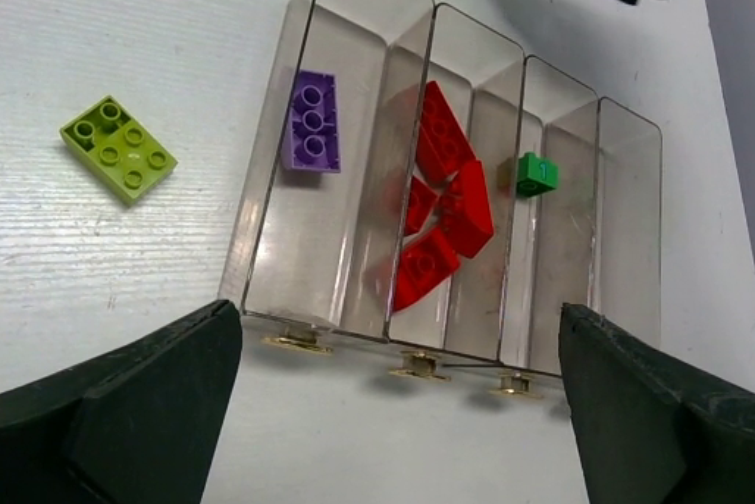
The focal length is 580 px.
Q: A sideways reach starts at the purple lego at (x=313, y=119) and ends at the small dark green lego at (x=536, y=174). Which image direction is that, left or right?
A: right
Q: To move the purple lego at (x=313, y=119) onto the spot of the yellow-green lego at (x=118, y=149) by the shortest path, which way does it go in the image, right or left?
A: left
Q: If a sonar at the camera pinged, whose echo would come back first, the yellow-green lego at (x=118, y=149) or the small dark green lego at (x=536, y=174)?
A: the yellow-green lego
Q: As a diptych made by cutting this image in two, which panel shows the small dark green lego at (x=536, y=174), left or right?
A: right
Q: If the yellow-green lego at (x=118, y=149) and the small dark green lego at (x=536, y=174) swapped places, would the yellow-green lego at (x=118, y=149) look smaller to the camera afterward?
A: yes
